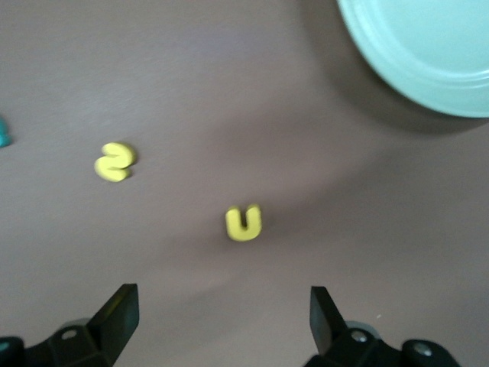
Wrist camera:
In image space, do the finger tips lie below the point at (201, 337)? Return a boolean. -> False
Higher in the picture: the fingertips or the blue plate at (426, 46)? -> The blue plate at (426, 46)
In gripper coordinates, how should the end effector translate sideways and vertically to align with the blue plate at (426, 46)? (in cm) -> right 12.5, up 14.4
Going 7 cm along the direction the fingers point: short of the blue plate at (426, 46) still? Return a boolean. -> False
